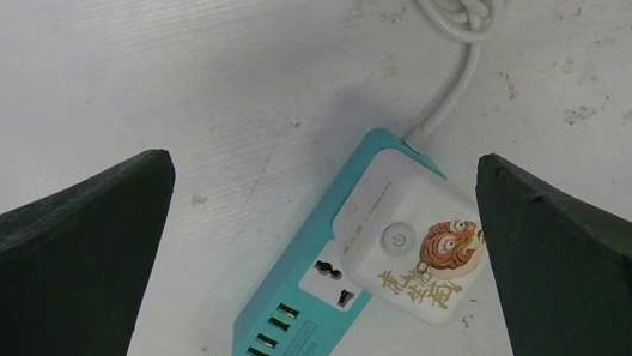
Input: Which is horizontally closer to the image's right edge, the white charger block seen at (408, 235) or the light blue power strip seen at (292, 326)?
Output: the white charger block
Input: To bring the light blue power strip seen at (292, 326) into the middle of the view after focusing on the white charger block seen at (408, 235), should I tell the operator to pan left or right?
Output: left
